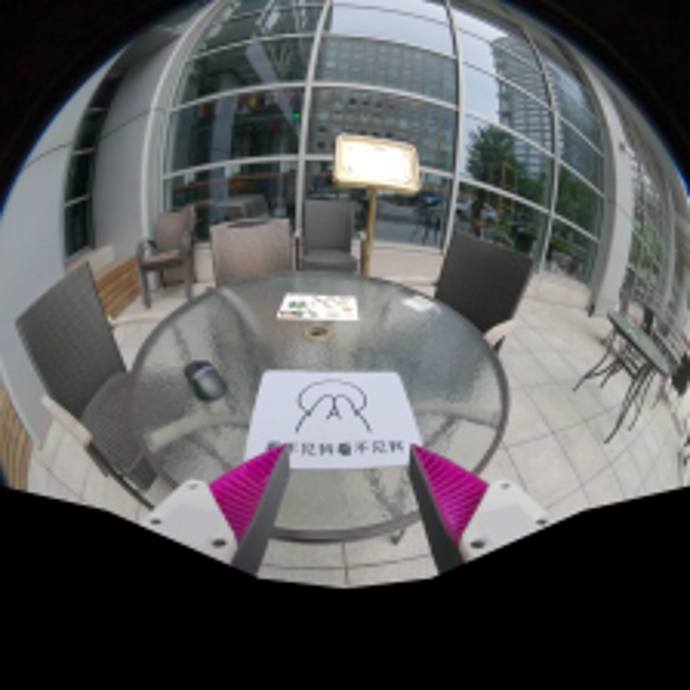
Input: What's the camera's distance to the surface at (155,395)? Measure in cm. Format: JSON
Output: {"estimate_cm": 41.9}
Input: So how far away from us is the surface at (463,269) in this picture? Measure in cm. Format: JSON
Output: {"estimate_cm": 132.4}
Input: Depth reading at the surface at (506,312)? Measure in cm. Format: JSON
Output: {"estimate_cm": 116.5}
